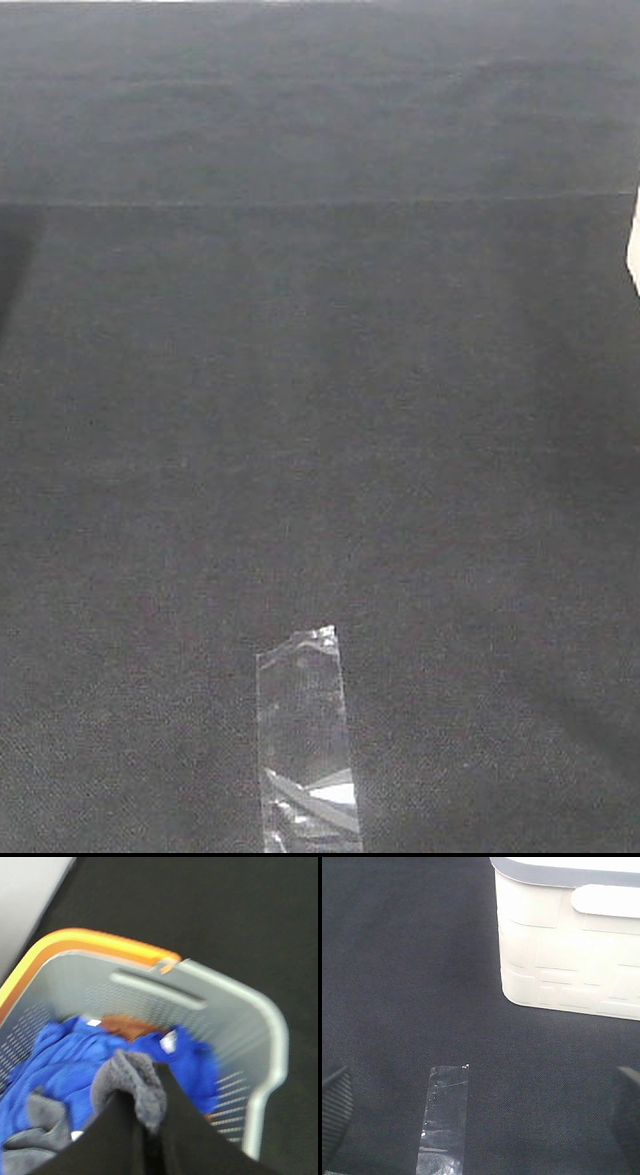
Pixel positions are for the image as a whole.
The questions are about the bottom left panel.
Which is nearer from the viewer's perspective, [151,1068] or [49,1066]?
[151,1068]

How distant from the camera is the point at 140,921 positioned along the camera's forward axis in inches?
22.12

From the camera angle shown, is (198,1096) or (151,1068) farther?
(198,1096)

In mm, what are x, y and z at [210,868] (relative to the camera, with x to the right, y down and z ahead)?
(100, -287, 632)

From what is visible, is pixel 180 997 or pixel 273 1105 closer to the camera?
pixel 180 997

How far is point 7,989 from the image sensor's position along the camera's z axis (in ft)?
0.941

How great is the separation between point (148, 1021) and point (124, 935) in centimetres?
17.8

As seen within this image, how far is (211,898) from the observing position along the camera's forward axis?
60.7 centimetres

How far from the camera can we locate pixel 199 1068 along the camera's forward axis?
1.464 feet

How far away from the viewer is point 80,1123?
365 millimetres

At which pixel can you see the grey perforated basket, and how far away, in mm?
(254, 1028), 346 mm

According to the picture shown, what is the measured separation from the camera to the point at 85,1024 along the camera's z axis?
1.487ft

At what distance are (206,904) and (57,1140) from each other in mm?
468

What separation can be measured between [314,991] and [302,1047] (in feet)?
0.358

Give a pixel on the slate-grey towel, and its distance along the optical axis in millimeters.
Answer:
[130,1075], 94 millimeters

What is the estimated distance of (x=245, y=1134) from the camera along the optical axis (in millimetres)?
327

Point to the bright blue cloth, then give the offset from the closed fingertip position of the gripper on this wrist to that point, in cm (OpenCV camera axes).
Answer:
[69,1063], offset (-10.2, 3.0, 26.5)

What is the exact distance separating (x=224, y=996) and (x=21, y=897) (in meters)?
0.345

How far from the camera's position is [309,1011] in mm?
562

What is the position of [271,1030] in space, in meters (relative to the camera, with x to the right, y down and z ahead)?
(0.109, 0.014, 0.322)
